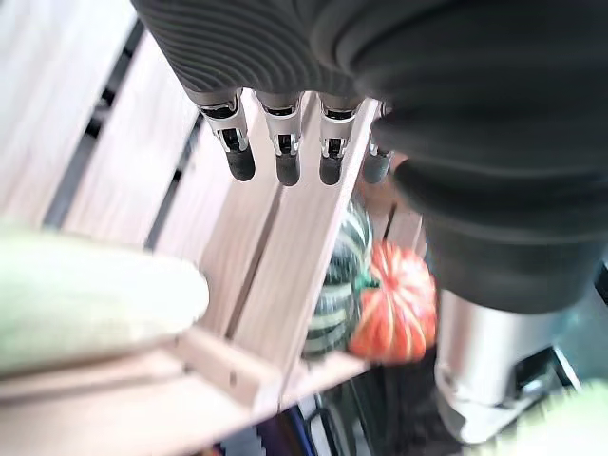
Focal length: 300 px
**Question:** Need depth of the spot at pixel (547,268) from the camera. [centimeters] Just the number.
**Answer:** 5.9

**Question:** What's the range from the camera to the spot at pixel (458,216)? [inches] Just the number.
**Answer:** 2.2

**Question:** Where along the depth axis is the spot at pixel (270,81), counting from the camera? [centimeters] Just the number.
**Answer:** 7.9

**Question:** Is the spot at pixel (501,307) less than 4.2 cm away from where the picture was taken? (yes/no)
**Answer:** No

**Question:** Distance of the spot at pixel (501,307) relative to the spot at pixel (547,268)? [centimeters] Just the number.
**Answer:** 1.4

